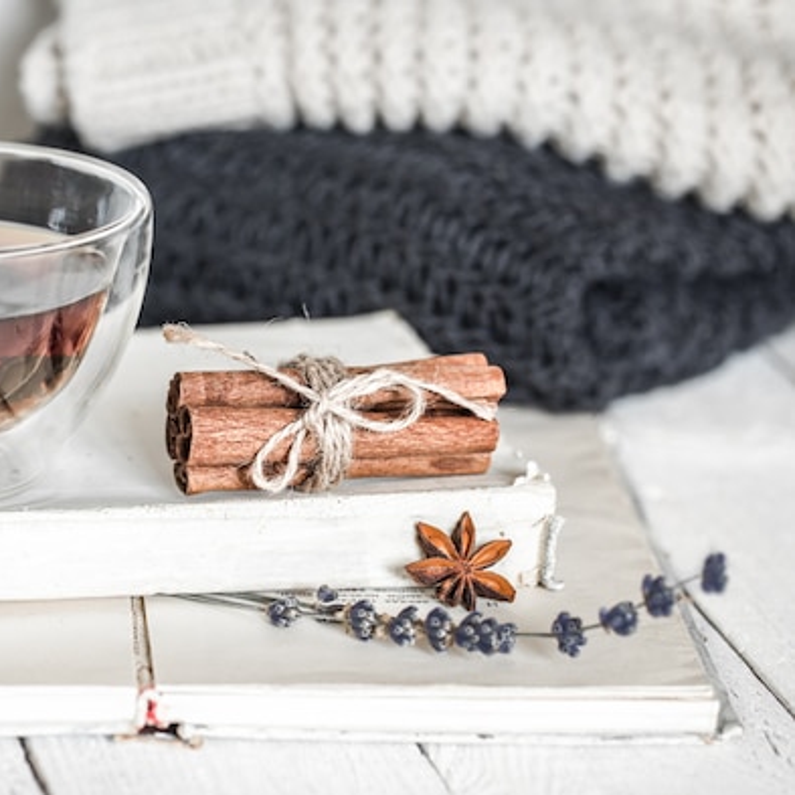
| the white book at column 195, row 664 camera range | 0.529 m. |
| size winner the bundle of cinnamon sticks at column 268, row 407 or the dried lavender sprig at column 472, row 622 | The dried lavender sprig. |
| longest side of the cinnamon stick at column 389, row 399 | 0.078 m. |
| longest extent of the twine bow at column 328, row 409 | 0.076 m. |
